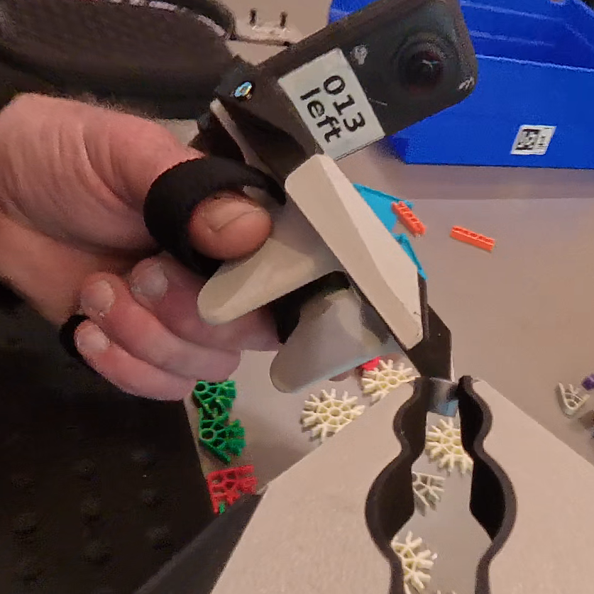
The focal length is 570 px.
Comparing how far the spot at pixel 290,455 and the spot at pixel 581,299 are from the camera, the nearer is the spot at pixel 290,455.
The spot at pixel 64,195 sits 23.5 cm from the camera.
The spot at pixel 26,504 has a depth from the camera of 26.5 cm.
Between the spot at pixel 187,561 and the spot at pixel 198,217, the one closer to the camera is the spot at pixel 187,561.
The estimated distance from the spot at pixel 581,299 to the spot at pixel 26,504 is 40.6 cm.
